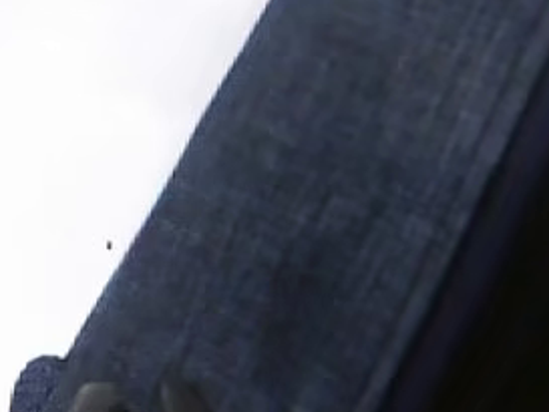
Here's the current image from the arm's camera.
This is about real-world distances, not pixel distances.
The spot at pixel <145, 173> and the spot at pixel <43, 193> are 6.8 centimeters apart.
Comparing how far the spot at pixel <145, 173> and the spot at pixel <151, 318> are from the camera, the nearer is the spot at pixel <151, 318>.
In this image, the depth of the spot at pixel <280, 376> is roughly 15.7 centimeters.
